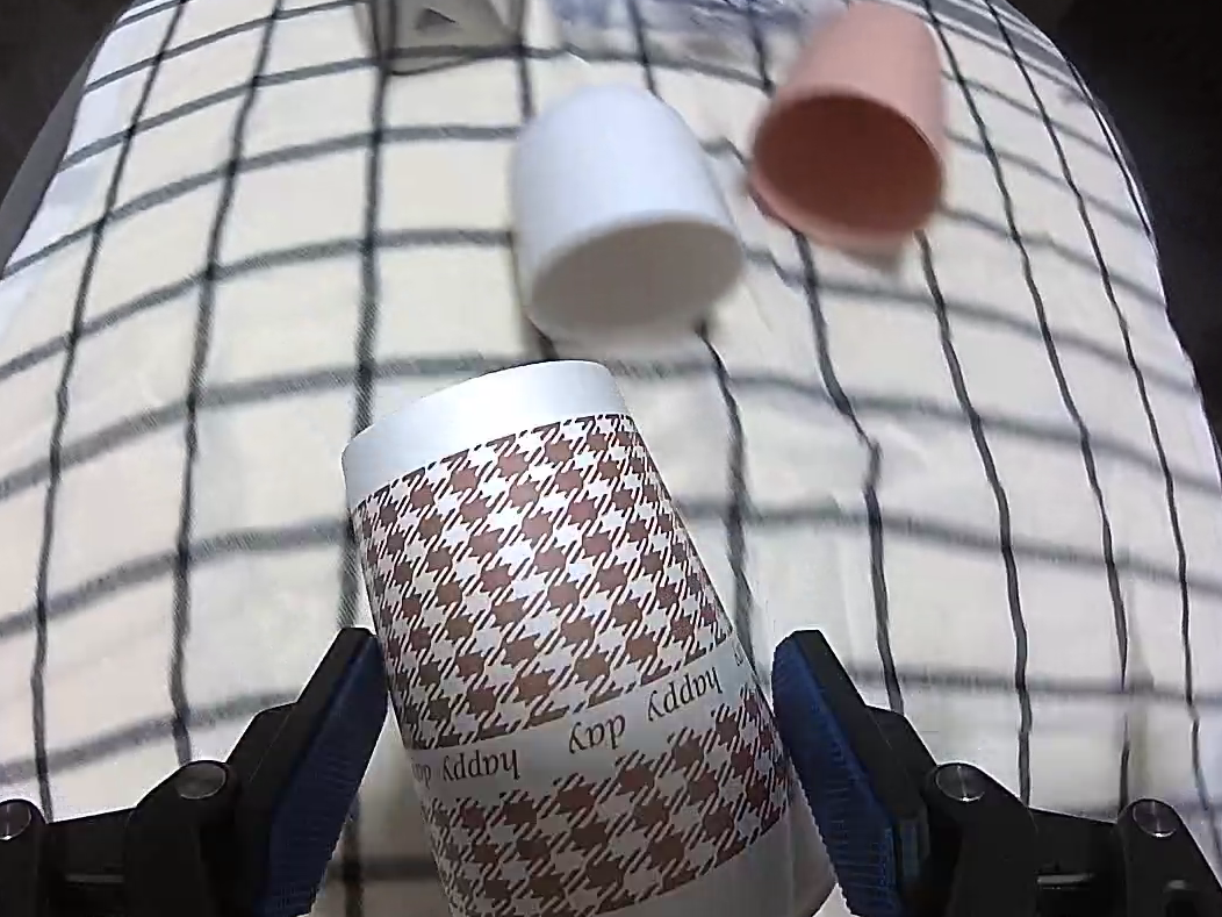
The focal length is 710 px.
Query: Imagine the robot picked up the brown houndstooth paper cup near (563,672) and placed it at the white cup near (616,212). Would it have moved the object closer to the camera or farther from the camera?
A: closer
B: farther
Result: B
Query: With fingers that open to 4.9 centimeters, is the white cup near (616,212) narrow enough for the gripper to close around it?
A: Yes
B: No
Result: B
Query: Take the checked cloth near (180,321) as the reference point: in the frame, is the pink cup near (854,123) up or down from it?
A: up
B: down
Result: A
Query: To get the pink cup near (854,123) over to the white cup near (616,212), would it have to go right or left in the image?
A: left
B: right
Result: A
